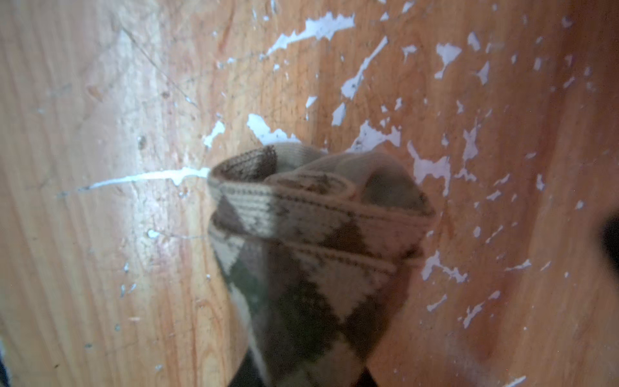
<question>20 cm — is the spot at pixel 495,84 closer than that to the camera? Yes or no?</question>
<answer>yes</answer>
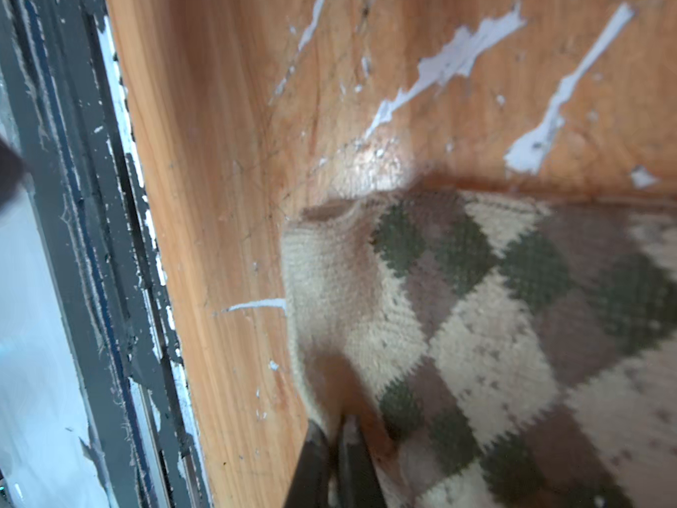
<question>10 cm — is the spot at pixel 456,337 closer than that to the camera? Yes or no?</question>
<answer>yes</answer>
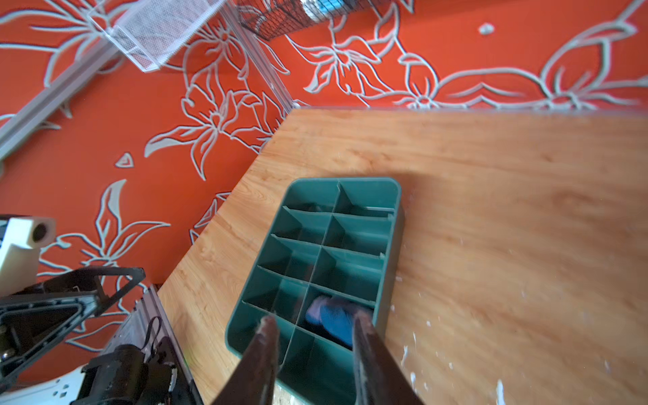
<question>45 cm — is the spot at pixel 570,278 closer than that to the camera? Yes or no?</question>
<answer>yes</answer>
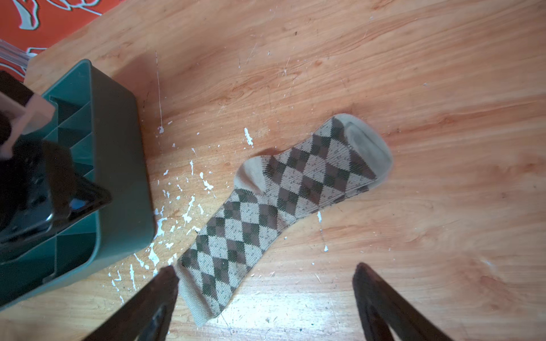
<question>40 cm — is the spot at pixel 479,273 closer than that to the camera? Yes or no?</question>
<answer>yes</answer>
